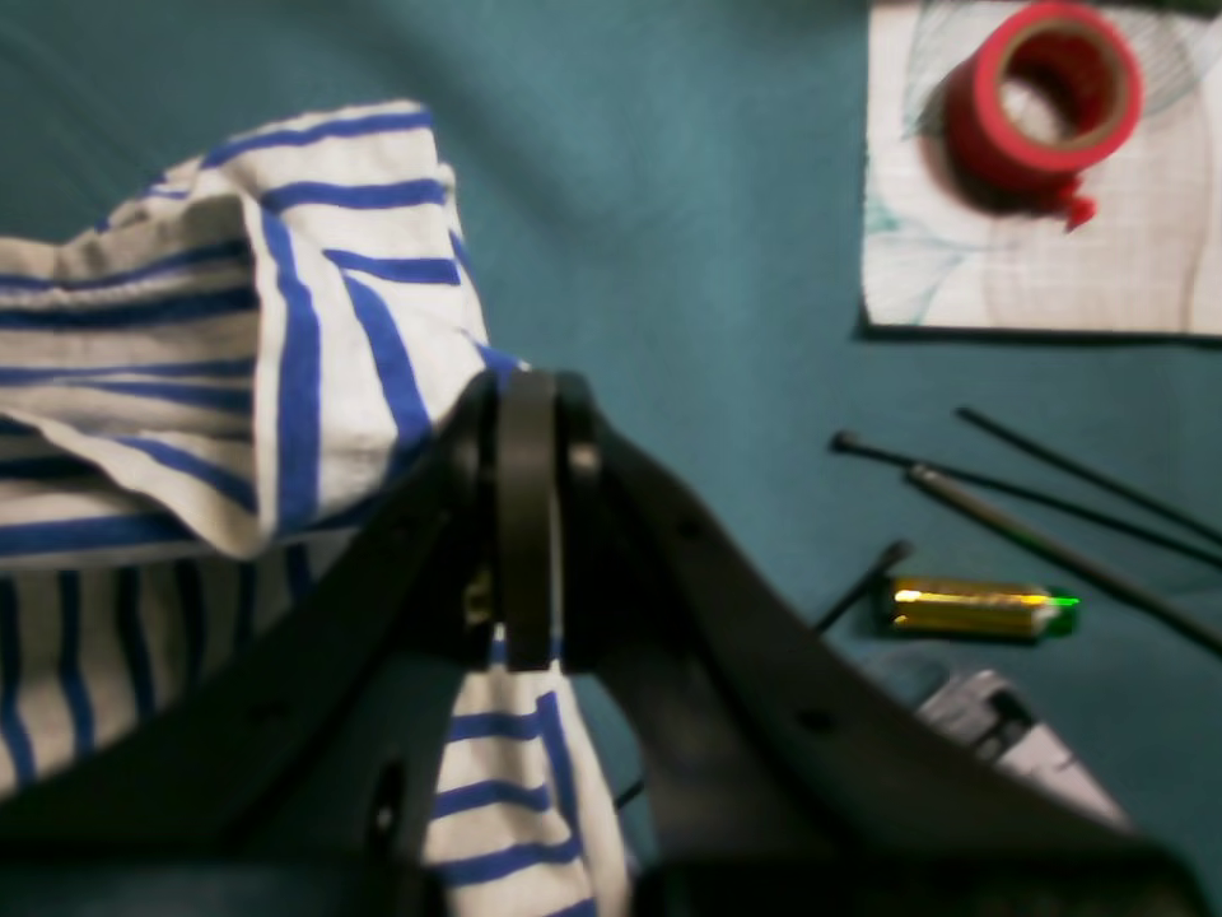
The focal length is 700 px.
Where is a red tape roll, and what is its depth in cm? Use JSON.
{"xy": [1054, 49], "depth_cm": 19.5}
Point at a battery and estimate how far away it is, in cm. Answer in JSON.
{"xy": [929, 606], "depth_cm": 19.1}
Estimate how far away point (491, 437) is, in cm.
10.0
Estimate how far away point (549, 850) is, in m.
0.180
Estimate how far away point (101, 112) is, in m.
0.204
